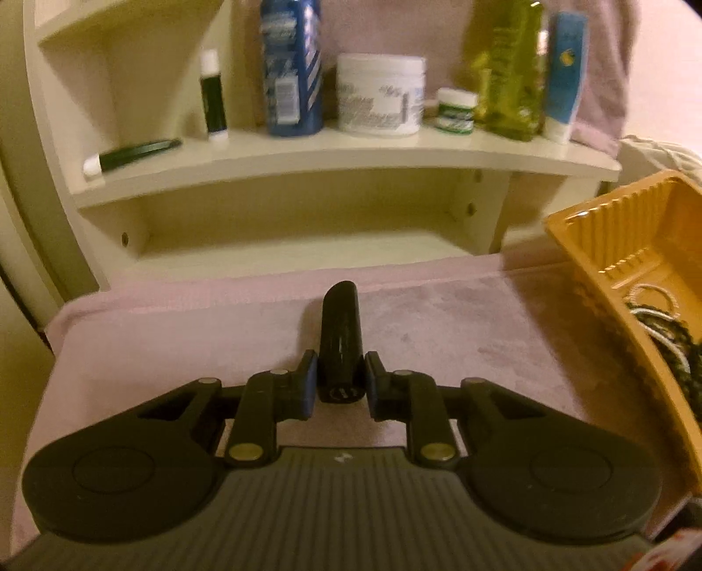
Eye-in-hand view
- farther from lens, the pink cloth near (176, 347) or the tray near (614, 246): The tray.
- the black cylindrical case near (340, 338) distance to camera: 6.1 in.
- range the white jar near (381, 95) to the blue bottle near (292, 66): 2.3 in.
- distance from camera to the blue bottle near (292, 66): 6.8 in.
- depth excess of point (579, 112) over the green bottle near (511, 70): 2.1 in.
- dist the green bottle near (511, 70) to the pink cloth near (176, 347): 11.9 in.
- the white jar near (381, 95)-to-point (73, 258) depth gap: 4.5 in.
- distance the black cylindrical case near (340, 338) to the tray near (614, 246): 9.8 in.
